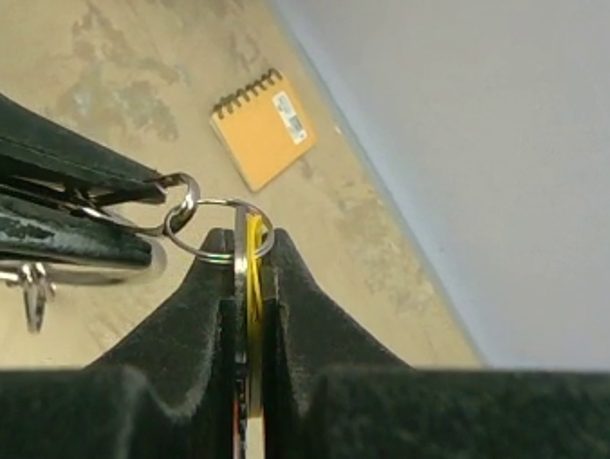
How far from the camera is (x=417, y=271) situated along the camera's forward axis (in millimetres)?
787

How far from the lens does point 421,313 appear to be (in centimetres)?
77.8

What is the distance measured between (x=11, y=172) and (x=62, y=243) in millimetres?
15

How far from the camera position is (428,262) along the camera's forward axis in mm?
804

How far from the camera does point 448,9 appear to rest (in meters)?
0.640

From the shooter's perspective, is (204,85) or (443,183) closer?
(204,85)

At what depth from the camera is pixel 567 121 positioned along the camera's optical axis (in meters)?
0.643

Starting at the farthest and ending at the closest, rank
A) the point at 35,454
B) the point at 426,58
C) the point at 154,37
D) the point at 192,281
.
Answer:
the point at 426,58 → the point at 154,37 → the point at 192,281 → the point at 35,454

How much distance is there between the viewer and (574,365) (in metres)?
0.804

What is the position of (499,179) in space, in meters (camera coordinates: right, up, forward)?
(0.192, 0.050, 0.716)

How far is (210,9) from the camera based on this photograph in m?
0.644

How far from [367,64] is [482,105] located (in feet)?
0.404

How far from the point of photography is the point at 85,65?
54.7 centimetres

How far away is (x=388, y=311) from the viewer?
2.440 ft

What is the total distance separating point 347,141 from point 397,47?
11.1cm

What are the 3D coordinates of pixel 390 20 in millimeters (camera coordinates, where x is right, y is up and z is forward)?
(82, 201, 676)

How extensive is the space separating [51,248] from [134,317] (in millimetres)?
440

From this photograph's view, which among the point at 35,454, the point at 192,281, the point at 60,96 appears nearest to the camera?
the point at 35,454

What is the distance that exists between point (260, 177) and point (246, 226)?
1.668 ft

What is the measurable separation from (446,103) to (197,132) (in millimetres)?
251

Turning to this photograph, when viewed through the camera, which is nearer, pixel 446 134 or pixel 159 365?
pixel 159 365

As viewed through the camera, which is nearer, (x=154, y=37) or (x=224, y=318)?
(x=224, y=318)

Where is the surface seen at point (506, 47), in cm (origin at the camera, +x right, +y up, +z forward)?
(17.9, 16.2, 63.3)
